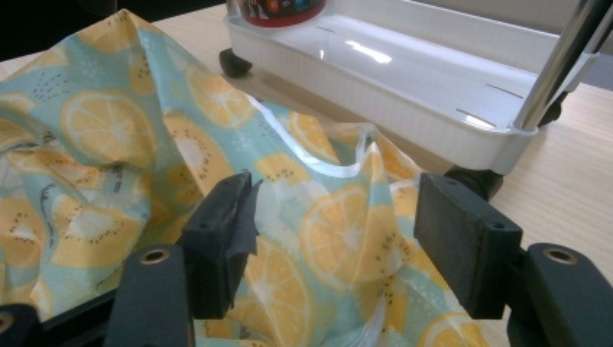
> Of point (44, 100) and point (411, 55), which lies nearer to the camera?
point (44, 100)
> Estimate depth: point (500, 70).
about 339 mm
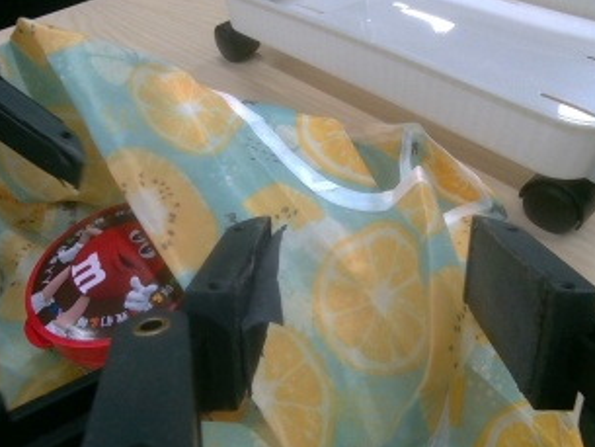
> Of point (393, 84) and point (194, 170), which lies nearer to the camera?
point (194, 170)
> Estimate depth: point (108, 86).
about 159 mm
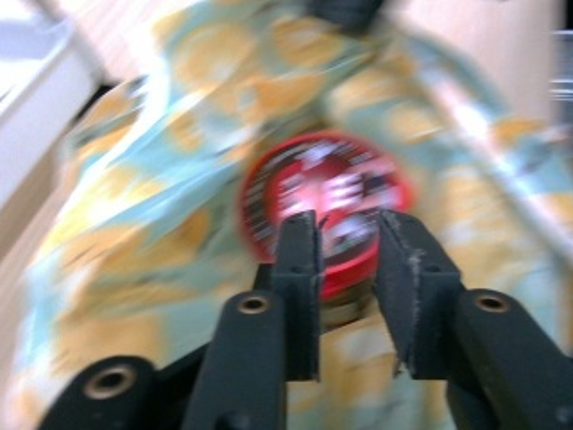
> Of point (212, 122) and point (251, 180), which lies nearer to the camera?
point (251, 180)
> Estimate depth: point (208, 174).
about 166 mm
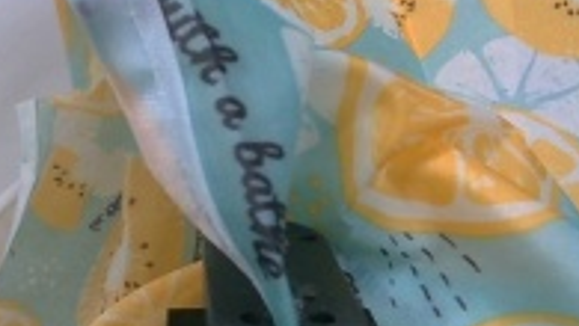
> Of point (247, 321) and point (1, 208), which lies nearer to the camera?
point (247, 321)
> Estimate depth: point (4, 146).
about 268 mm
